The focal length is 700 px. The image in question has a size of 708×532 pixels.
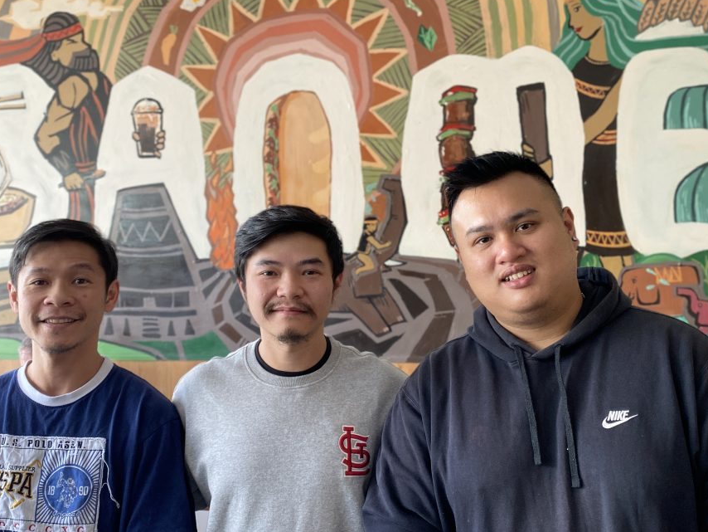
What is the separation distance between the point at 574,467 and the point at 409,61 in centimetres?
202

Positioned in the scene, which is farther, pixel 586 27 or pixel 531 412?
pixel 586 27

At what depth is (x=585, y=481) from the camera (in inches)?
46.2

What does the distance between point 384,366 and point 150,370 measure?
5.28 ft

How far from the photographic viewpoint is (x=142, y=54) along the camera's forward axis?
294 centimetres

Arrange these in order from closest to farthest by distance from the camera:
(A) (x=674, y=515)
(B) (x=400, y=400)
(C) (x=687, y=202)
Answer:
(A) (x=674, y=515) < (B) (x=400, y=400) < (C) (x=687, y=202)

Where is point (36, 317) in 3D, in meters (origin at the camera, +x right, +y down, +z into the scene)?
(-0.66, 0.11, 1.45)

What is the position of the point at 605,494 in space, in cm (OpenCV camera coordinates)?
(41, 37, 115)

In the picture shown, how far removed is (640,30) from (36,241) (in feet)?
7.66

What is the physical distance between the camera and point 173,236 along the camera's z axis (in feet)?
9.59

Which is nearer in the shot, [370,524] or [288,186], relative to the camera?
[370,524]

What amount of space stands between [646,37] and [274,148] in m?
1.52

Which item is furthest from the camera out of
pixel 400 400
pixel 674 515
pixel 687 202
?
pixel 687 202

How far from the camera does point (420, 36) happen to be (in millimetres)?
2811

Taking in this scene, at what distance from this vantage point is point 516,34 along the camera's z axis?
2.76 metres

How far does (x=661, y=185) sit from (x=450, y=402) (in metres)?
1.81

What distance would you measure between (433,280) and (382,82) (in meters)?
0.83

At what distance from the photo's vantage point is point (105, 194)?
2952 mm

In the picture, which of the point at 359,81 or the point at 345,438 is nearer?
the point at 345,438

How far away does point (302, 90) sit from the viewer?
288 centimetres

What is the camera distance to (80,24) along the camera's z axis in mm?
2974

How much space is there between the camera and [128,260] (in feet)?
9.63

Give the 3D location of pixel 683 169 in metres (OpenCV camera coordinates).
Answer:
(1.26, -0.37, 2.69)
